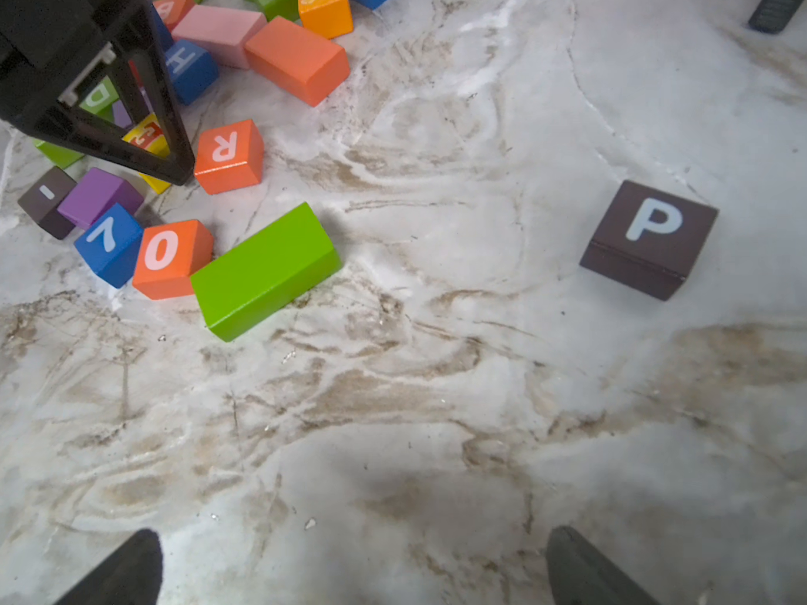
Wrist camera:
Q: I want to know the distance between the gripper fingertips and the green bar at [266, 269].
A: 10.6 cm from the fingertips.
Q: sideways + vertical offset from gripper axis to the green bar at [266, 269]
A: It's 3.8 cm to the left and 3.4 cm up in the gripper's frame.
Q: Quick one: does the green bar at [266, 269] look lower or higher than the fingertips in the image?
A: In the image, the green bar at [266, 269] appears higher than the fingertips.
